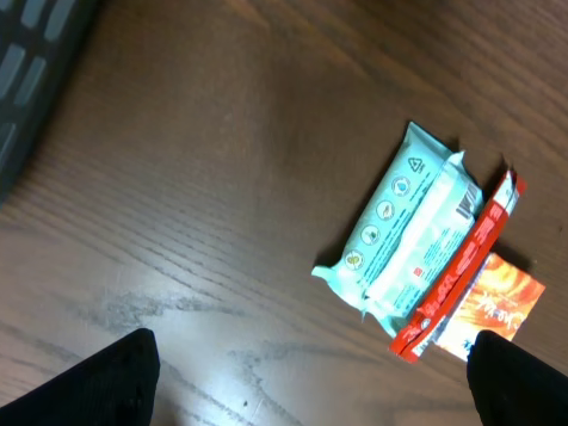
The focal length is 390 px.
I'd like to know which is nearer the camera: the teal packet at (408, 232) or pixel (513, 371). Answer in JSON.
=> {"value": "pixel (513, 371)"}
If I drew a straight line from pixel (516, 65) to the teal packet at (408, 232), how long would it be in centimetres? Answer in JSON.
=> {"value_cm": 14.7}
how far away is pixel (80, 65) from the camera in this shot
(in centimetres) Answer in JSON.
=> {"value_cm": 25.1}
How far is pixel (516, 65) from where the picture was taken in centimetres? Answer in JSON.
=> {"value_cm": 26.5}
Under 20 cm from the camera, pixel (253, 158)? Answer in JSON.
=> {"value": false}
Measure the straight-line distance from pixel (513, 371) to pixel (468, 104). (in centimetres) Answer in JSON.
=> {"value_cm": 23.8}
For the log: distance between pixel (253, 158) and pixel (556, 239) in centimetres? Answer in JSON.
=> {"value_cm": 23.6}
